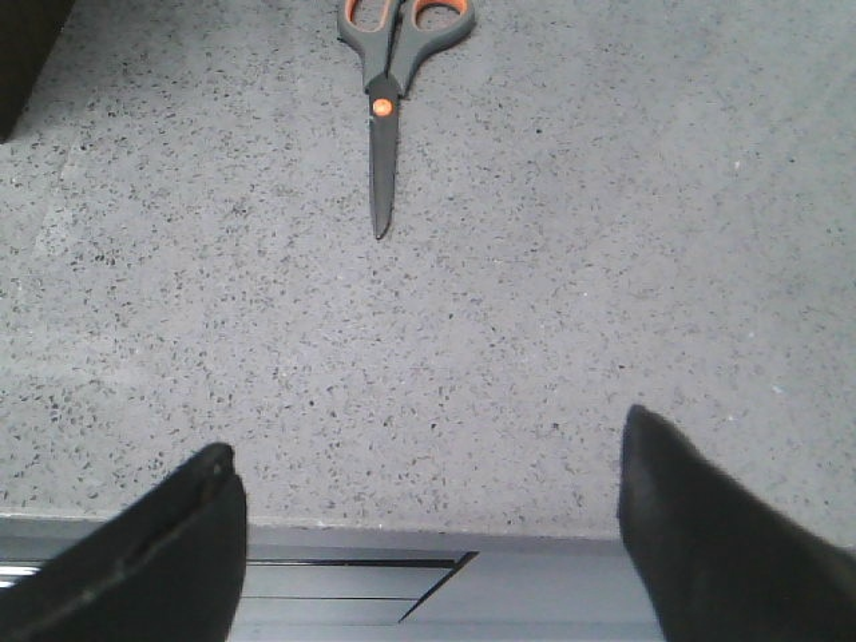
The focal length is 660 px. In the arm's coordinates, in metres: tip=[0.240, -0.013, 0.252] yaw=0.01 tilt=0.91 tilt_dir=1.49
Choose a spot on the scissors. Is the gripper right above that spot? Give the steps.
Scissors: pixel (389, 100)
Going straight down, the gripper lands at: (399, 603)
Error right in the picture ≈ -0.008 m
Error up in the picture ≈ 0.248 m
Picture right, in the arm's axes = (cos(yaw), sin(yaw)) = (cos(0.01), sin(0.01)) = (1.000, 0.010)
Picture up, in the arm's axes = (-sin(yaw), cos(yaw)) = (-0.010, 1.000)
Move = error right · picture right + error up · picture up = -0.008 · (1.000, 0.010) + 0.248 · (-0.010, 1.000) = (-0.010, 0.248) m
Target = tip + move = (0.240, -0.013) + (-0.010, 0.248) = (0.230, 0.235) m
Distance to move = √((-0.010)² + 0.248²) = 0.248 m
Lined up (within 0.02 m)? 0.248 ≥ 0.02, so no
